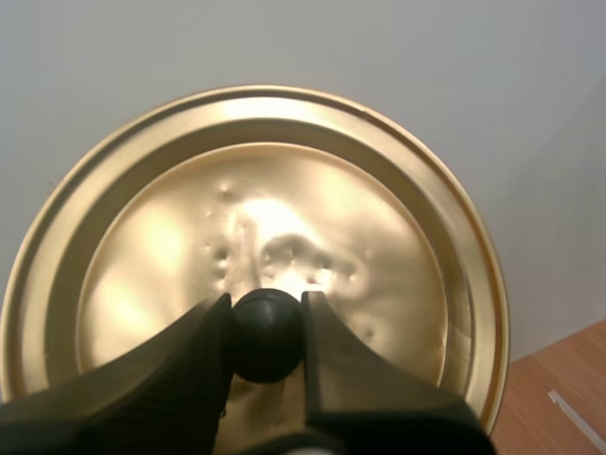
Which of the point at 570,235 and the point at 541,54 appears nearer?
the point at 541,54

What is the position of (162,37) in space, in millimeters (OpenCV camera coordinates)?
(-87, -117, 236)

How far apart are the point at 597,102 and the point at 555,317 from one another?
0.994 ft

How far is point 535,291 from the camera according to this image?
0.475 m

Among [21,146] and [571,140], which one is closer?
[21,146]

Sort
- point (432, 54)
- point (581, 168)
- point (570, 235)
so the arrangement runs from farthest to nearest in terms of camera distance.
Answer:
point (570, 235)
point (581, 168)
point (432, 54)

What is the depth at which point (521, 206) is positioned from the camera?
0.395 m

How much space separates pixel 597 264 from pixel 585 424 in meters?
0.199

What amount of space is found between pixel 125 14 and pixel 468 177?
11.82 inches

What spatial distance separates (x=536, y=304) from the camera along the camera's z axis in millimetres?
491

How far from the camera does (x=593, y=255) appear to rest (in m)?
0.474

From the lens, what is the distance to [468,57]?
29.4cm

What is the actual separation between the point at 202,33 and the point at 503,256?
0.378m

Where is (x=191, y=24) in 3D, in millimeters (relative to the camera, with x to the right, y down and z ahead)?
(-70, -127, 237)

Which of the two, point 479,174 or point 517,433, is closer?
point 479,174

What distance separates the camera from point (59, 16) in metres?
0.221

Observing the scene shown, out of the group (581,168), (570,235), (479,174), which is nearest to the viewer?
(479,174)

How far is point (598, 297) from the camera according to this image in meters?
0.523

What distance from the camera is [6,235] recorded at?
26.2 centimetres

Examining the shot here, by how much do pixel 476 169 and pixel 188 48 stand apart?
0.876 ft

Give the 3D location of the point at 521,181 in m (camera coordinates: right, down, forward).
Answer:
(0.220, -0.047, 0.377)

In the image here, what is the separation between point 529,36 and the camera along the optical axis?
0.302 meters

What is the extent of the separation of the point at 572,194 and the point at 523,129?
124 millimetres
